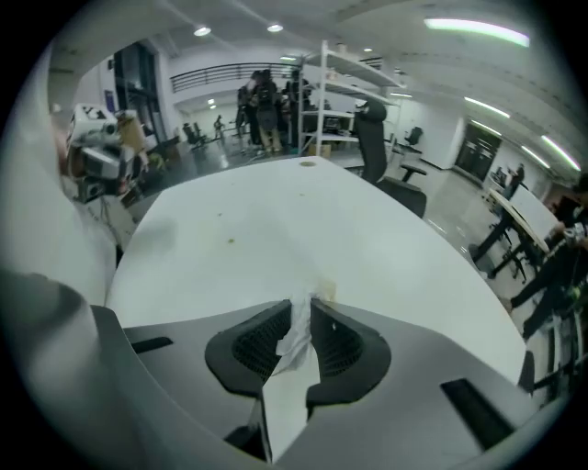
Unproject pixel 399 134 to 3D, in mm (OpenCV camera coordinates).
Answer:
(3906, -3953, 4125)

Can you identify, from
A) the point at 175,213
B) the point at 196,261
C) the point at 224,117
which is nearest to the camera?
the point at 196,261

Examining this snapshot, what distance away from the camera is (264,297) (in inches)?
5.35

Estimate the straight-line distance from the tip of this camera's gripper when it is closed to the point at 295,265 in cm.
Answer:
6.0

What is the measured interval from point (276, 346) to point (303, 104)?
274.6 centimetres

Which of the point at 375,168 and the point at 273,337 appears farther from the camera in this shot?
the point at 375,168

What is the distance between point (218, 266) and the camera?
0.161 m

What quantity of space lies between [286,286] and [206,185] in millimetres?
379

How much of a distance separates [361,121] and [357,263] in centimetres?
102.8

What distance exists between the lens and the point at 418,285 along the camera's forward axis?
13.8 centimetres

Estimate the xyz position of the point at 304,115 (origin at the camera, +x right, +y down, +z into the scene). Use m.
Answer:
(0.061, -1.975, 1.899)

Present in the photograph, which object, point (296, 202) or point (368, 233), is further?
point (296, 202)

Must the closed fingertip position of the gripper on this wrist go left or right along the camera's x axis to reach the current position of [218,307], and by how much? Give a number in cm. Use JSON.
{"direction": "left", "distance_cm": 8.1}

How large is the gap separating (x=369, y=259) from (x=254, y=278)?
0.146m

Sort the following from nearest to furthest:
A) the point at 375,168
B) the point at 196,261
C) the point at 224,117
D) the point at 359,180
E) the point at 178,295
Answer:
the point at 178,295, the point at 196,261, the point at 359,180, the point at 375,168, the point at 224,117

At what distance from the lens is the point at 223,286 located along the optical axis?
14.2 cm

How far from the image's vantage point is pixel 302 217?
0.232 meters

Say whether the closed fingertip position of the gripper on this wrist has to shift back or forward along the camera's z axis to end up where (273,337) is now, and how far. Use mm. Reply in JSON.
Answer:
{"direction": "back", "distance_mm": 26}

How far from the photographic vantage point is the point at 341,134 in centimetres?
202.9

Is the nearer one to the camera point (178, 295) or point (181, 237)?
point (178, 295)

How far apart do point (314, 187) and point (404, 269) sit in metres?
0.242

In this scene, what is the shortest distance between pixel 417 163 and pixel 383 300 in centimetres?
598.5

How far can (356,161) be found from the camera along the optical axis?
237.1 cm

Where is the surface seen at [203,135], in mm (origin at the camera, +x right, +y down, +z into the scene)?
(-3449, -3490, 3711)

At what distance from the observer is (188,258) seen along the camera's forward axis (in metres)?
0.169

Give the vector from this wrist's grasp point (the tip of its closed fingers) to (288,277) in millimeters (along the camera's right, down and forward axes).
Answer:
(-8, -3, 47)

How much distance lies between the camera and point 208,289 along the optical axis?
0.138 metres
